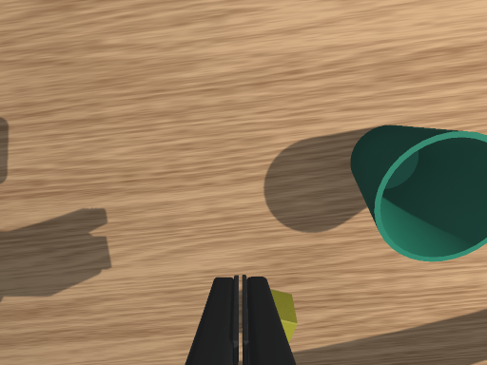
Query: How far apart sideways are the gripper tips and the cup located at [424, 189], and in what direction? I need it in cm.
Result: 12.7 centimeters to the right or so.
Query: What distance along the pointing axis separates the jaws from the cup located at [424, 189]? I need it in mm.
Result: About 121 millimeters, forward only.
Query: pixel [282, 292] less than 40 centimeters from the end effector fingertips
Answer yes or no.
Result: Yes.
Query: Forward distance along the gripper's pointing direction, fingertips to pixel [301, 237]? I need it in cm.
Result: 14.5 centimeters in the pointing direction.
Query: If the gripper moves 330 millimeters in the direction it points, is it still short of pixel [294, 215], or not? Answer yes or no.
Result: No.
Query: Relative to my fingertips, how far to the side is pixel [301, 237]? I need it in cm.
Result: Just about 5.0 centimeters to the right.
